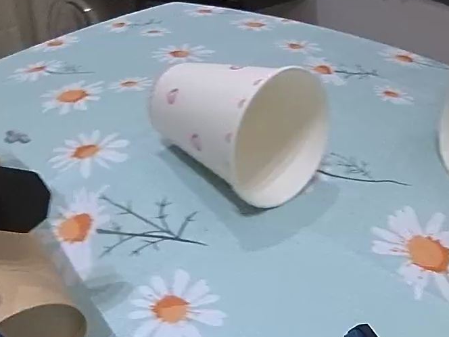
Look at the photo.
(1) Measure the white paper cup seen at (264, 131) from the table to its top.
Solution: 2.7 inches
